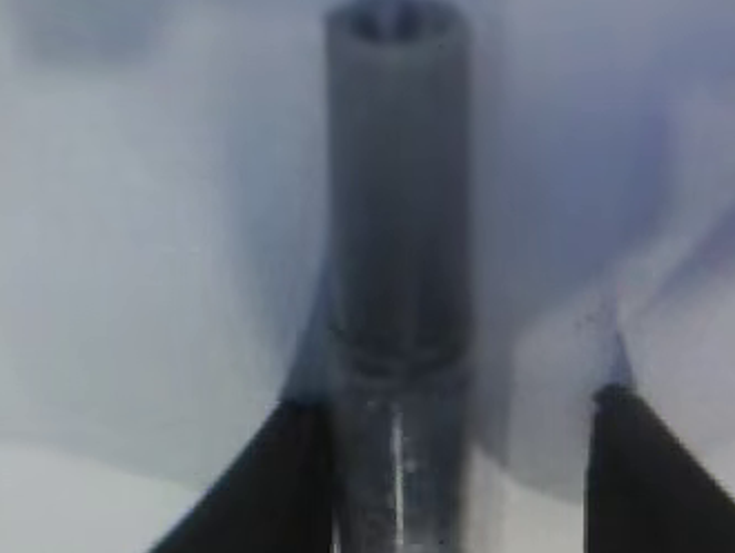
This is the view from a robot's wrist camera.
What distance is there between the spot at pixel (7, 3) and the dark cap @ (395, 168)?

About 37 mm apart.

Work out how far the spot at pixel (622, 208) is from the camera's viewpoint.

Roughly 108 mm.

is the spot at pixel (7, 3) nearer to camera compared to the spot at pixel (368, 471)
Yes or no?

yes

